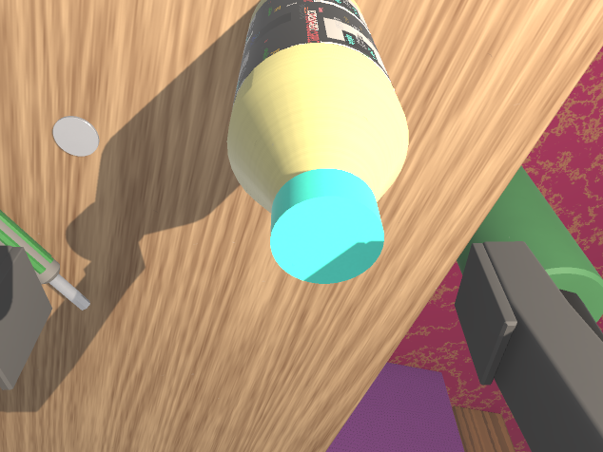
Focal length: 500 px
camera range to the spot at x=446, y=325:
157 cm
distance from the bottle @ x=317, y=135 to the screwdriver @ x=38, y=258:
26 cm
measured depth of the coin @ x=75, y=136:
29 cm
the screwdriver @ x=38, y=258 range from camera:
33 cm
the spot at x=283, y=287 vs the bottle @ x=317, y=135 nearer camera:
The bottle @ x=317, y=135
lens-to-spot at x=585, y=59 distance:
27 cm
